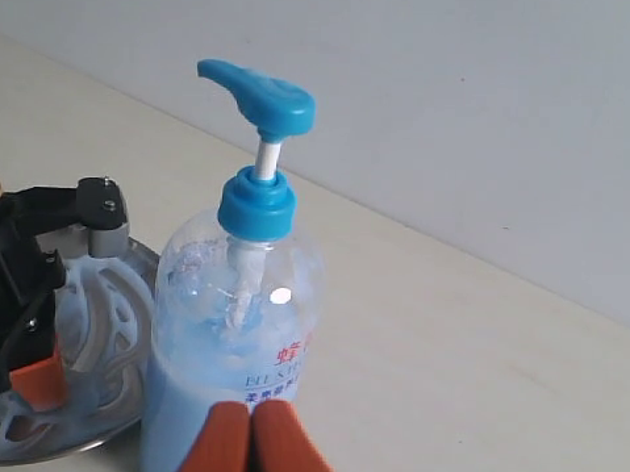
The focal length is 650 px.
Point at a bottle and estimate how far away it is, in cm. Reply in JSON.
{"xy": [240, 276], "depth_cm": 30.6}
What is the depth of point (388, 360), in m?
0.536
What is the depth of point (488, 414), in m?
0.510
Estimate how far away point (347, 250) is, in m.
0.650
